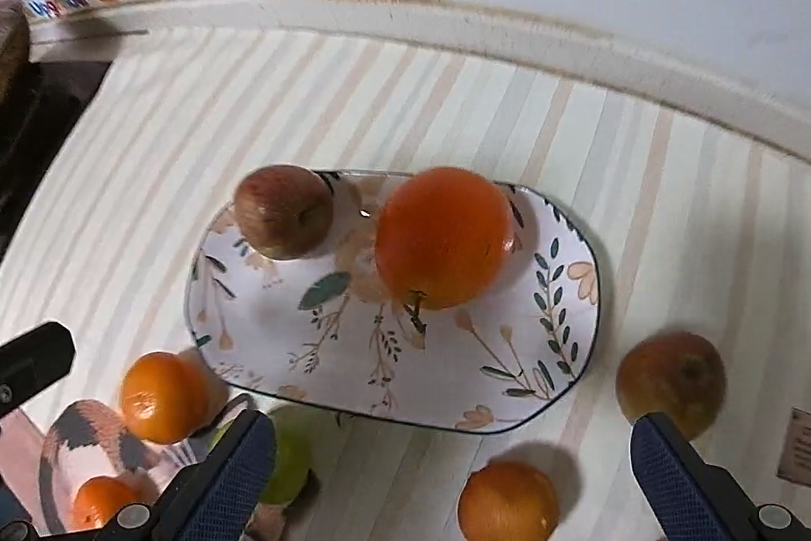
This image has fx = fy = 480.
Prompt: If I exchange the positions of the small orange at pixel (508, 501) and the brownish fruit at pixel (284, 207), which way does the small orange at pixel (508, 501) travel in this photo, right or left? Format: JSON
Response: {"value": "left"}

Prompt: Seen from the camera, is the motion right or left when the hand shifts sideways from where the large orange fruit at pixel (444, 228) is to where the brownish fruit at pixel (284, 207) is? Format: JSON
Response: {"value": "left"}

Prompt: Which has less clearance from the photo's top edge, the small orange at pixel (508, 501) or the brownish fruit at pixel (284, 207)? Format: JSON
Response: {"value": "the brownish fruit"}

